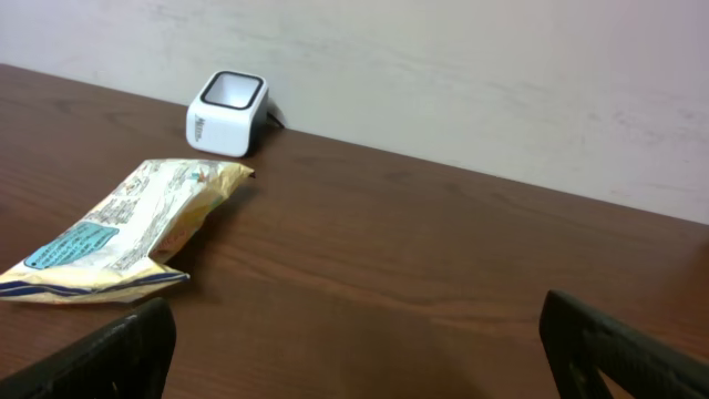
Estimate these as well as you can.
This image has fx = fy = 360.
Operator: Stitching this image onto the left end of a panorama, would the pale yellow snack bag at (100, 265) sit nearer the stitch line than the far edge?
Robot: no
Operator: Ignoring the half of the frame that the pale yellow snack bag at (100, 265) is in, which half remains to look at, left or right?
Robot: right
